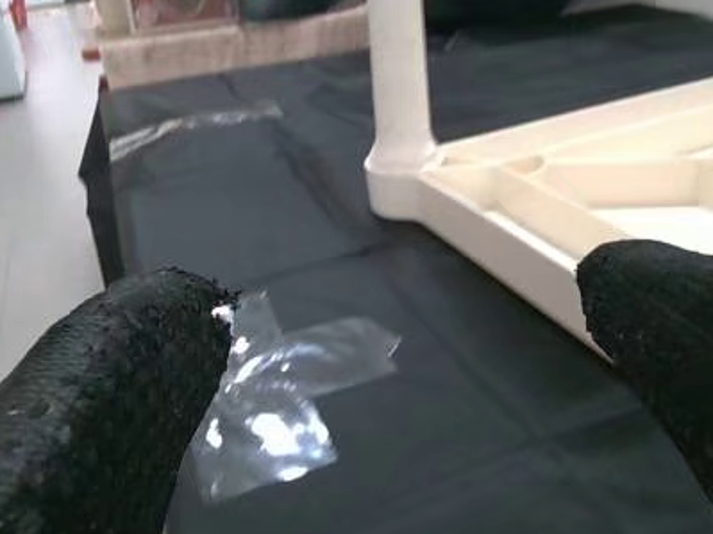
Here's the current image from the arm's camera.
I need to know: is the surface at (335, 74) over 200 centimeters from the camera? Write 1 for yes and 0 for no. 0
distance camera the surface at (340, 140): 65.8 centimeters.
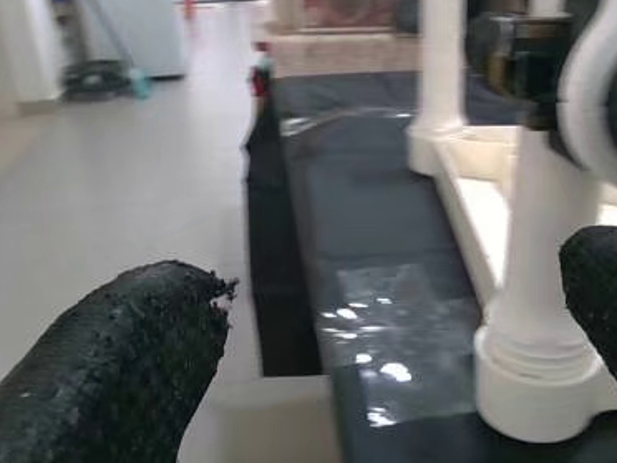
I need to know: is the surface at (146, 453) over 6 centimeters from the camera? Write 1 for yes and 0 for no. 1
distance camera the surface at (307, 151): 66.2 centimeters.
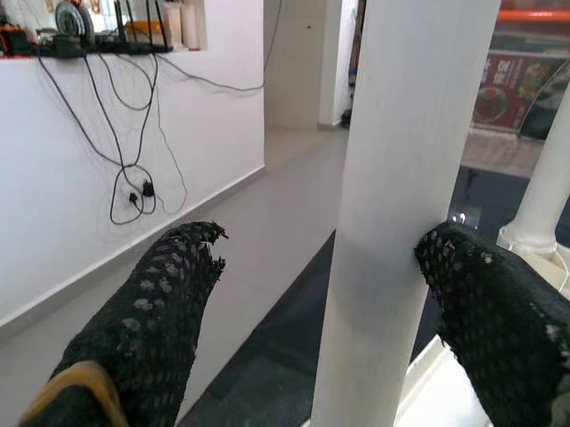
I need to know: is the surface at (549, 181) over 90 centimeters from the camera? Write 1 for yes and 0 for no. 0
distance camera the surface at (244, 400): 24.4 centimeters.
